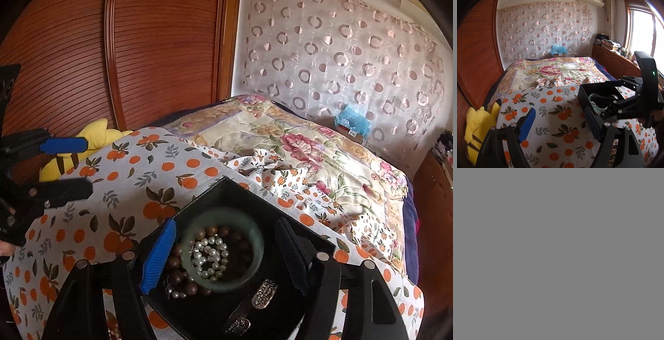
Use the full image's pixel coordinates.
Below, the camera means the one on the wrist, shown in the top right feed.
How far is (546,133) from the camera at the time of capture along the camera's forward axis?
0.562 ft

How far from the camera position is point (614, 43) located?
47.67 inches

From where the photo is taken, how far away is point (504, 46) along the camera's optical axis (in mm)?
1398

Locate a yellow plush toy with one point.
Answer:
(476, 124)

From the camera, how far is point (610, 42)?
124.3 centimetres

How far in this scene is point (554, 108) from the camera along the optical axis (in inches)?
9.14

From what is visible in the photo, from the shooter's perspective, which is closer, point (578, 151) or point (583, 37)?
point (578, 151)

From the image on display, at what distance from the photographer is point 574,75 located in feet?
2.991

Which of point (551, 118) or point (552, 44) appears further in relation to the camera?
point (552, 44)

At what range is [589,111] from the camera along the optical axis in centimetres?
10.3

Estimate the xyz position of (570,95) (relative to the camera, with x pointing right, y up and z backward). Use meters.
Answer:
(0.034, -0.026, -0.275)

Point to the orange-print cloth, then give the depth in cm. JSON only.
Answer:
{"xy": [560, 129], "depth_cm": 18.3}

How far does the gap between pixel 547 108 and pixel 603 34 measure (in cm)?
223.1

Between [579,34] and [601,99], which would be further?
[579,34]

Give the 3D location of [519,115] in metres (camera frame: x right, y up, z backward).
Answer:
(-0.123, -0.081, -0.204)

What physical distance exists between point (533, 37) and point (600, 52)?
165.2cm

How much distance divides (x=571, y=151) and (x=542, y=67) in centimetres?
107.3

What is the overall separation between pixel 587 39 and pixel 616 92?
204.0 cm

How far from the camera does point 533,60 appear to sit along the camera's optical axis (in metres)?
1.210
